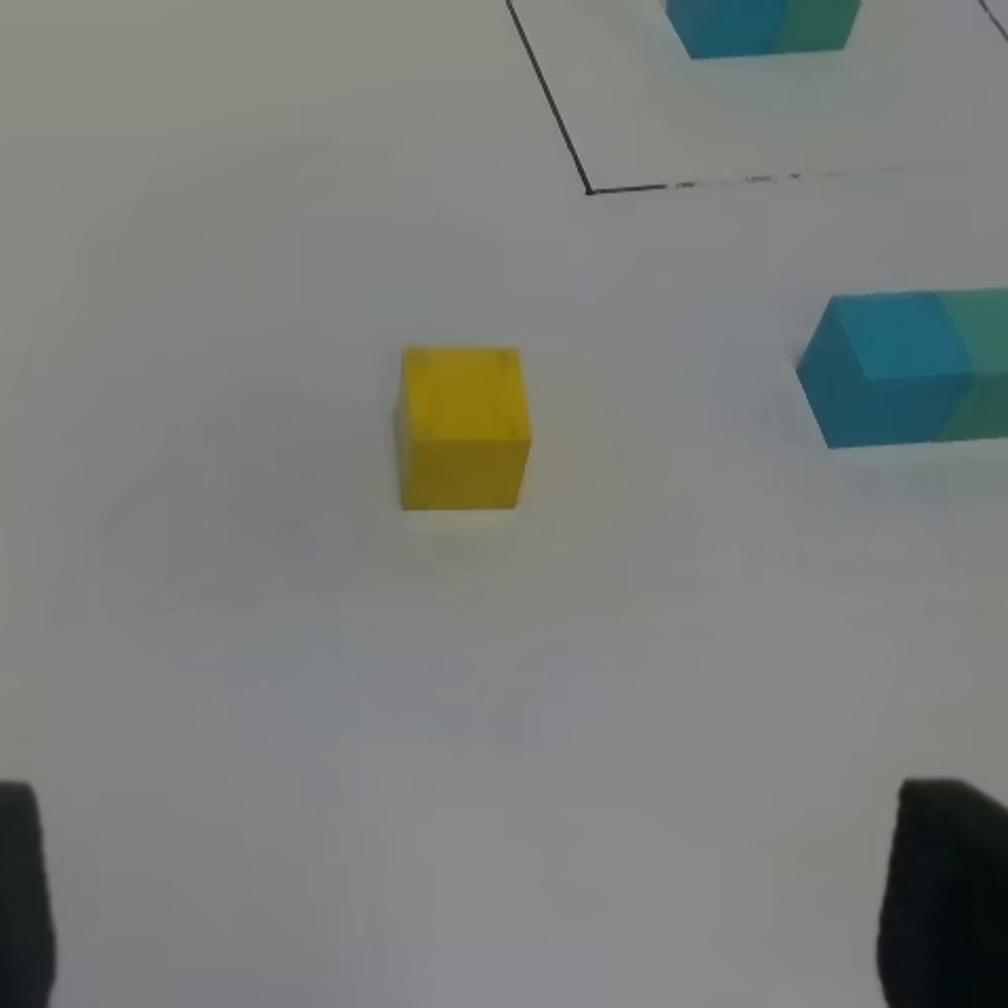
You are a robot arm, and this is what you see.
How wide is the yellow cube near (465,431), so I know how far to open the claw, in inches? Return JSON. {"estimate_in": 1.7}
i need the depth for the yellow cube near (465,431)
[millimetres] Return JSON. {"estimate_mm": 412}
